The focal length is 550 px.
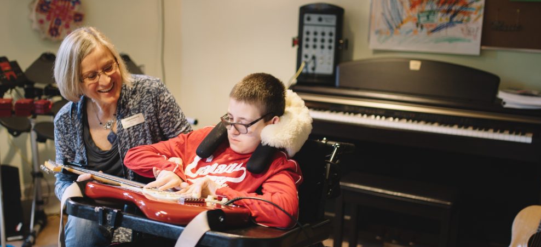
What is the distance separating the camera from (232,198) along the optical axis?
149 cm

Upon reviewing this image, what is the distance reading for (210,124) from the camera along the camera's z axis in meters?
4.28

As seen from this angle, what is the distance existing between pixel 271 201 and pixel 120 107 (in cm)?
92

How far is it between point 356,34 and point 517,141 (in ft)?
4.00

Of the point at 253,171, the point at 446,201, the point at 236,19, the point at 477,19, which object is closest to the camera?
the point at 253,171

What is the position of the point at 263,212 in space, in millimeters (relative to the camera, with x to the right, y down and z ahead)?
(-18, 230, 1414)

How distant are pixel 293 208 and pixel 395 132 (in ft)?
5.19

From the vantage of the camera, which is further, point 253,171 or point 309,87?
point 309,87

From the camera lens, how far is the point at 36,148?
127 inches

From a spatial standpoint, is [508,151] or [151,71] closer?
[508,151]

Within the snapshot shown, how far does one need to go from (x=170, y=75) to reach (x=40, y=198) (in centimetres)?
144

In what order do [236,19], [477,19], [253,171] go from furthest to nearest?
[236,19] → [477,19] → [253,171]

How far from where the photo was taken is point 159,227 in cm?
135

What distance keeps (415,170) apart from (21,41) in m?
2.49

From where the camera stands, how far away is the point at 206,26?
161 inches

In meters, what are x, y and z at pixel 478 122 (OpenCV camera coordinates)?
(1.06, -0.01, 2.82)

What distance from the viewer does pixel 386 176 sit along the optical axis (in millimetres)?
3143

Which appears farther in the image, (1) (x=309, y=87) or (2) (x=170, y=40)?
(2) (x=170, y=40)

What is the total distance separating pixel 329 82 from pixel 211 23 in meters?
1.14

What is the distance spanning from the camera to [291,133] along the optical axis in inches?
62.7

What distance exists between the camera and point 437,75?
307cm

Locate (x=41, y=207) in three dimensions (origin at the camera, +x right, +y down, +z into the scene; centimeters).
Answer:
(-144, 53, 338)

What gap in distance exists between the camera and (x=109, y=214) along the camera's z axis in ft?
4.66
